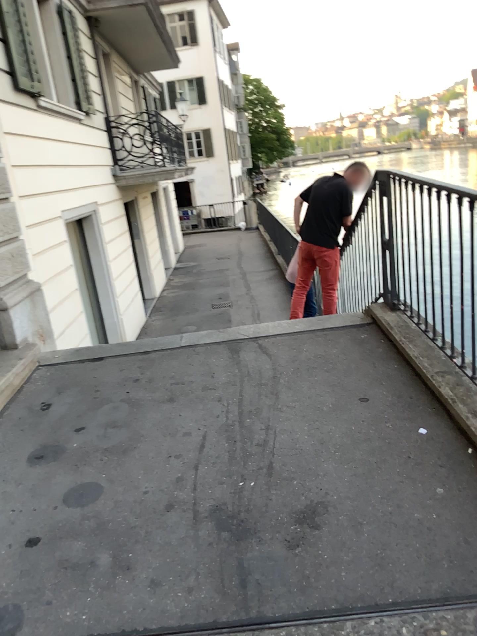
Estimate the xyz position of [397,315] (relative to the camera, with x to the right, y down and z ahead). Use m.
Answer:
(1.10, 0.00, 3.65)

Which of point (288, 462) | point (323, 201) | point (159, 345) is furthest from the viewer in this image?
point (323, 201)

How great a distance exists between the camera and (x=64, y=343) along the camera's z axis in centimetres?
471

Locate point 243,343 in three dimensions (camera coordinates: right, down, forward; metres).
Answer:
(0.03, 0.21, 4.06)

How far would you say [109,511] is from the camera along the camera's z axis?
2.32 meters

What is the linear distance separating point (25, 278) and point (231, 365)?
203 cm

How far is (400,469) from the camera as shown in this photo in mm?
2385

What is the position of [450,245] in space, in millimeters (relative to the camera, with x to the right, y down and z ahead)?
(1142, -381, 2861)

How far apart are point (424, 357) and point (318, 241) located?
210 centimetres

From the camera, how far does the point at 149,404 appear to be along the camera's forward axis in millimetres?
3238

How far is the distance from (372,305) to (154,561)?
8.64ft

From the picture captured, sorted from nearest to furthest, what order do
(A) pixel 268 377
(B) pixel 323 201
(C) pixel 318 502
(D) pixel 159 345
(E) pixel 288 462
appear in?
(C) pixel 318 502, (E) pixel 288 462, (A) pixel 268 377, (D) pixel 159 345, (B) pixel 323 201

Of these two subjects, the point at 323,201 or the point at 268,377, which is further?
the point at 323,201

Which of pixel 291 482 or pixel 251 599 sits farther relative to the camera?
pixel 291 482

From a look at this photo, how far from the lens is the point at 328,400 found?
3.03 m

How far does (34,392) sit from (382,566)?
2.60 metres

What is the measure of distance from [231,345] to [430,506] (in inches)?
84.8

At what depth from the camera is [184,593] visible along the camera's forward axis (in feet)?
6.12

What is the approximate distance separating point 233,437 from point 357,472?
2.26 ft

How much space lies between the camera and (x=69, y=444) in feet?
9.48

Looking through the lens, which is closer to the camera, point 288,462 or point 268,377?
point 288,462

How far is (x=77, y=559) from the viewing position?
207 centimetres

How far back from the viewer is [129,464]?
2645 mm
